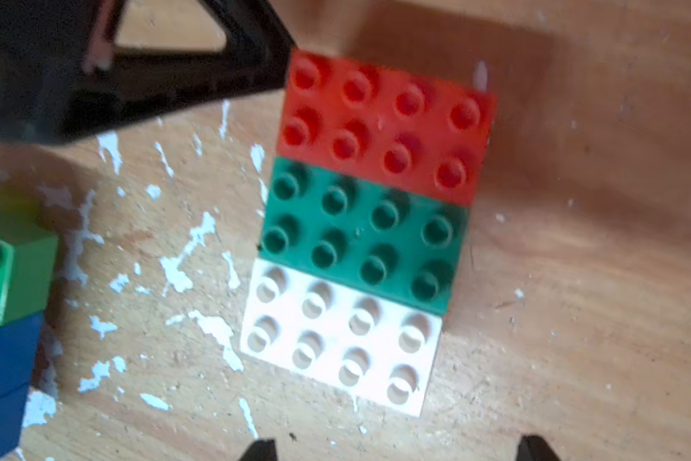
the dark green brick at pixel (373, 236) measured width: 3.0 centimeters
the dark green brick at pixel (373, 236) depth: 14.2 centimeters
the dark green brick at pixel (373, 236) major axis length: 6.0 centimeters
